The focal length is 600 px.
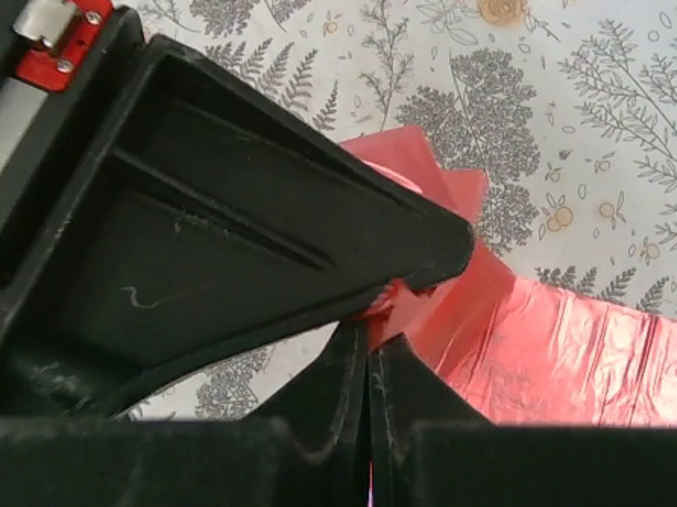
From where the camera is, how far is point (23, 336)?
0.340 feet

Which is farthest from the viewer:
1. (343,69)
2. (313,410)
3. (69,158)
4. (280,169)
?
(343,69)

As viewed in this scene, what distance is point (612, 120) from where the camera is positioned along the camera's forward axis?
1.115 ft

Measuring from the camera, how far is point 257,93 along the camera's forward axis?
0.118 meters

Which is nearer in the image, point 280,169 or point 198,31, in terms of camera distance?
point 280,169

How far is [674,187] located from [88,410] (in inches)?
12.89

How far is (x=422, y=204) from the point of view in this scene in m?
0.134

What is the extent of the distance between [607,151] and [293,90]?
0.689 ft

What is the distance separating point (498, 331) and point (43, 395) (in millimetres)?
287

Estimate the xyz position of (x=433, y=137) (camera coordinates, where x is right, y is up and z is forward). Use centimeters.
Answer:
(6.1, 7.4, 37.7)

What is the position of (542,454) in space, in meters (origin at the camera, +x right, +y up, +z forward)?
(0.011, -0.011, 0.032)

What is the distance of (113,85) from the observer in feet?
0.355

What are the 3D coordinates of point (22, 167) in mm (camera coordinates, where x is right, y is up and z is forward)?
(-49, 13, 96)

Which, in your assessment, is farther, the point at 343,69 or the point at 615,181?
the point at 343,69

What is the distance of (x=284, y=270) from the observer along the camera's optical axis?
0.124m

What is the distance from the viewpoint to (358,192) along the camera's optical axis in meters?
0.131

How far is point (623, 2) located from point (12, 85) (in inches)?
13.99

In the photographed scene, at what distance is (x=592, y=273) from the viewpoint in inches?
13.18

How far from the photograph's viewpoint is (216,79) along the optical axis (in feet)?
0.372

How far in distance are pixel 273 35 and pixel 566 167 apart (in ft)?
0.735

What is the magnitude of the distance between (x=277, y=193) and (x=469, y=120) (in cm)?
27.1

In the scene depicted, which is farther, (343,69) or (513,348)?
(343,69)

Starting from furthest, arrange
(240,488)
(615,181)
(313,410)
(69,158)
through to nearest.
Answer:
(615,181)
(69,158)
(313,410)
(240,488)
